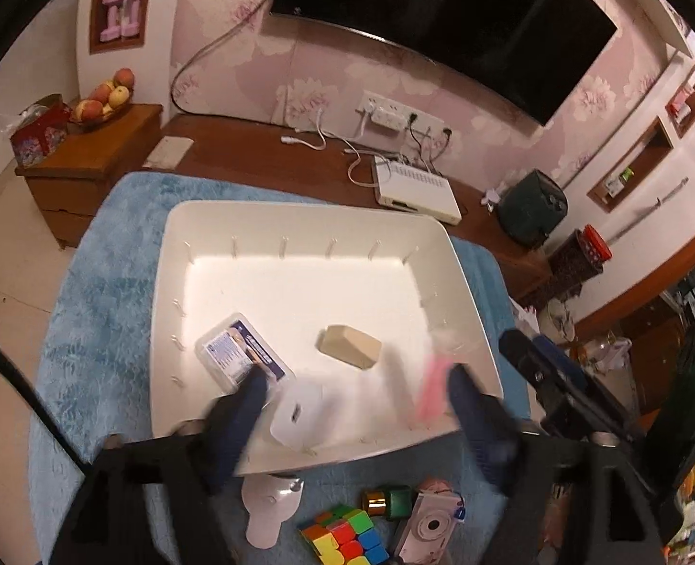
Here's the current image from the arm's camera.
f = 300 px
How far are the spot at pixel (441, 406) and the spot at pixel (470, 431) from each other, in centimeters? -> That's roughly 25.6 cm.
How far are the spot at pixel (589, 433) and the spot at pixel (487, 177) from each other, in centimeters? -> That's roughly 133.6 cm.
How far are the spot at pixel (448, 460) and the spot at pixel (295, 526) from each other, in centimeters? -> That's roughly 19.0 cm.
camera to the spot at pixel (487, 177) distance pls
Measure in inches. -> The depth is 46.2 in.
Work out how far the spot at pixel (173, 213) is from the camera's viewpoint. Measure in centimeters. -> Depth: 24.1 cm.
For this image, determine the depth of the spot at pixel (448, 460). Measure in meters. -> About 0.286 m from the camera.
